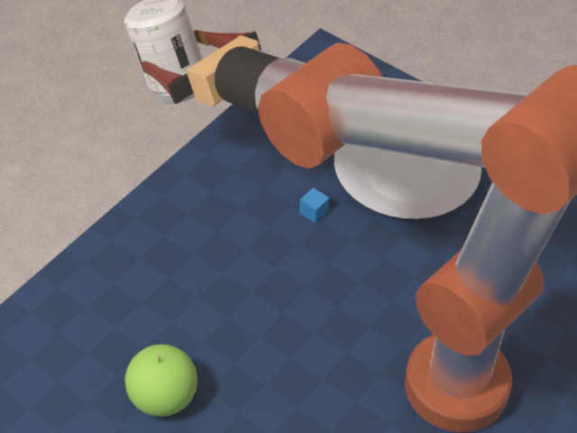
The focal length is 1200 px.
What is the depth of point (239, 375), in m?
1.414
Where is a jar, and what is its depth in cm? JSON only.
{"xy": [162, 40], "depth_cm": 140.2}
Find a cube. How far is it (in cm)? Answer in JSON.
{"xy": [314, 205], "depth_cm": 155.2}
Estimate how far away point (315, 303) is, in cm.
148.4
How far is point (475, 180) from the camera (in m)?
1.596
